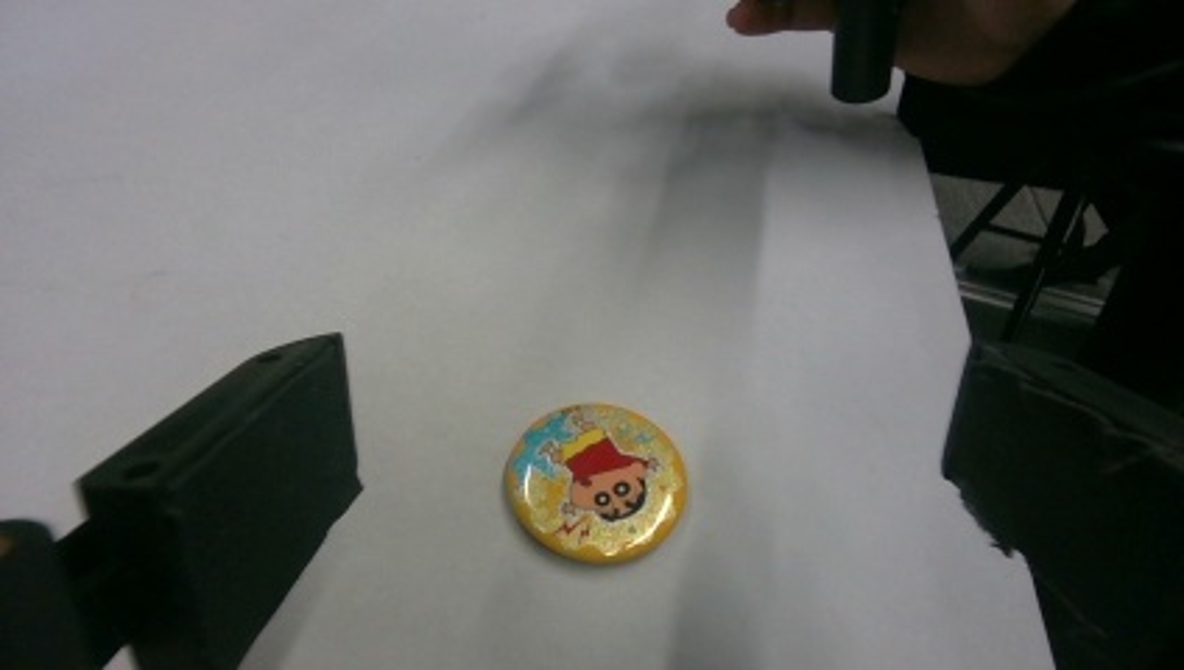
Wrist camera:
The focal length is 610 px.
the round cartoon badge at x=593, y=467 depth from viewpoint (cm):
14.9
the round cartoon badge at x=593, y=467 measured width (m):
0.044
